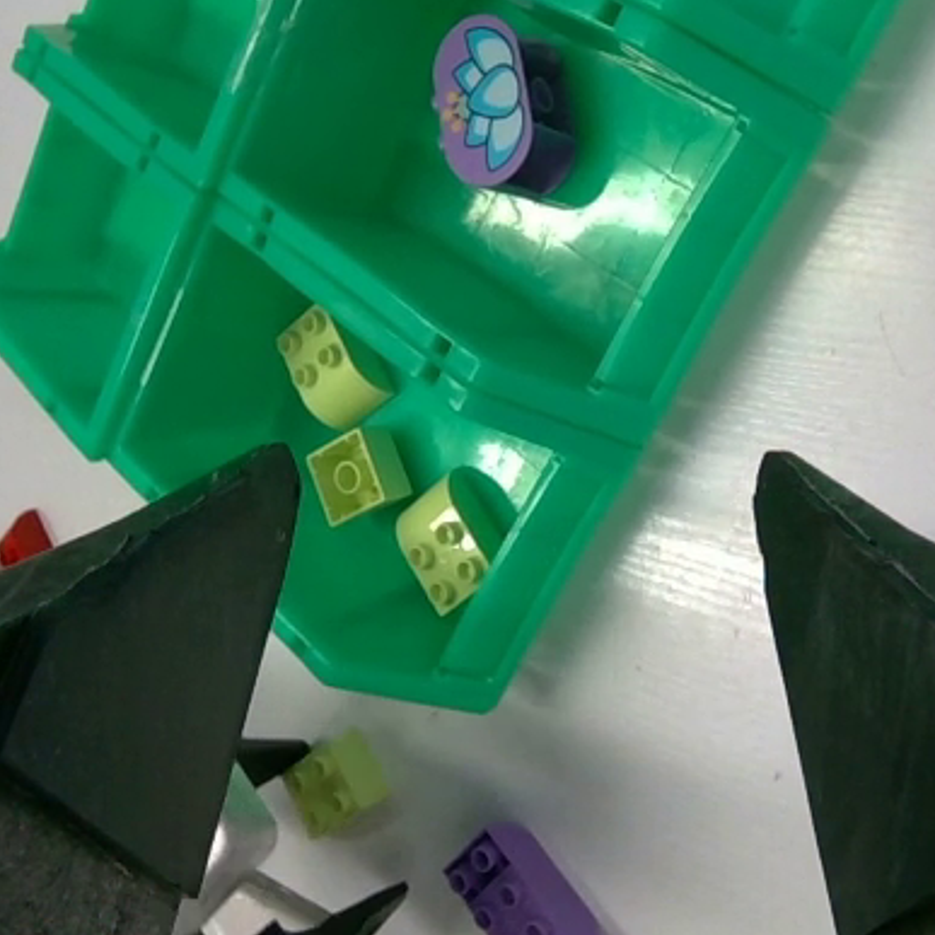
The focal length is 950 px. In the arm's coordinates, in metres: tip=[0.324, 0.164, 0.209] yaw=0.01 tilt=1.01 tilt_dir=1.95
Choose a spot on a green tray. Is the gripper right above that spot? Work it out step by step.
Green tray: pixel (237, 170)
Where the gripper would land: (841, 426)
Error right in the image ≈ -0.192 m
Error up in the image ≈ 0.092 m
Image right, in the arm's axes = (cos(yaw), sin(yaw)) = (cos(0.01), sin(0.01)) = (1.000, 0.010)
Image up, in the arm's axes = (-sin(yaw), cos(yaw)) = (-0.010, 1.000)
Move = error right × image right + error up × image up = -0.192 × (1.000, 0.010) + 0.092 × (-0.010, 1.000) = (-0.193, 0.090) m
Target = tip + move = (0.324, 0.164) + (-0.193, 0.090) = (0.131, 0.254) m
Distance to move = √((-0.193)² + 0.090²) = 0.213 m
Lined up (within 0.02 m)? 0.213 ≥ 0.02, so no
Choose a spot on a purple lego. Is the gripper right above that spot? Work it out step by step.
Purple lego: pixel (506, 138)
Where the gripper would land: (841, 426)
Error right in the image ≈ -0.105 m
Error up in the image ≈ 0.101 m
Image right, in the arm's axes = (cos(yaw), sin(yaw)) = (cos(0.01), sin(0.01)) = (1.000, 0.010)
Image up, in the arm's axes = (-sin(yaw), cos(yaw)) = (-0.010, 1.000)
Move = error right × image right + error up × image up = -0.105 × (1.000, 0.010) + 0.101 × (-0.010, 1.000) = (-0.106, 0.100) m
Target = tip + move = (0.324, 0.164) + (-0.106, 0.100) = (0.218, 0.264) m
Distance to move = √((-0.106)² + 0.100²) = 0.146 m
Lined up (within 0.02 m)? 0.146 ≥ 0.02, so no
